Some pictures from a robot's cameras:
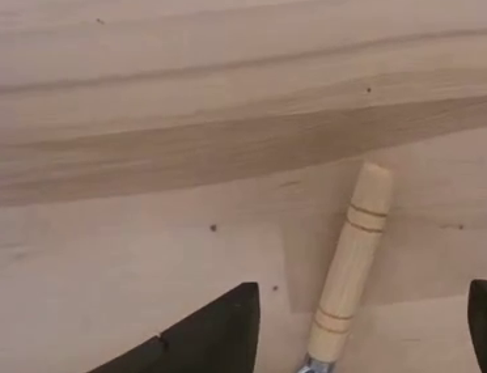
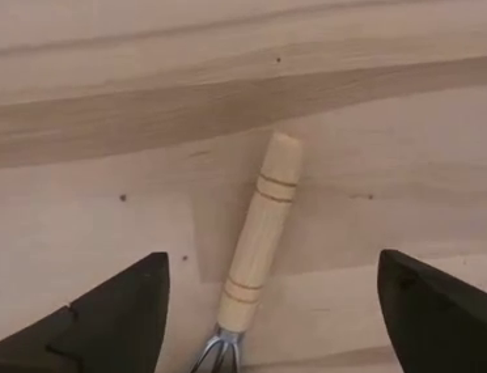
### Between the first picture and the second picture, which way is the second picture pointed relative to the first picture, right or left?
right

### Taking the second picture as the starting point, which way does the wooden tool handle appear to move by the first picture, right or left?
right

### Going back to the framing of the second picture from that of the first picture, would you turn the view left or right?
right

